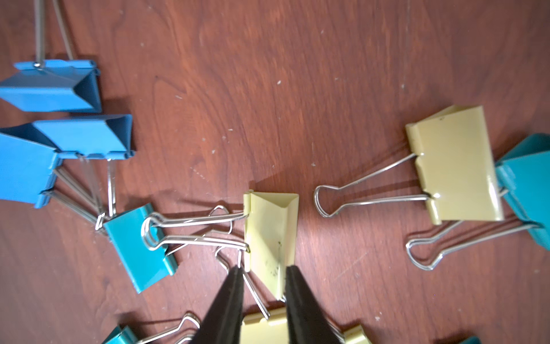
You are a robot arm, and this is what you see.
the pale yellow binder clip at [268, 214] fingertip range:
0.03 m
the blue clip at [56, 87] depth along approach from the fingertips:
0.05 m
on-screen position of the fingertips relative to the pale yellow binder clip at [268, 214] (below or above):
Below
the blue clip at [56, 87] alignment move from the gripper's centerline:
Left 0.12 m; up 0.08 m
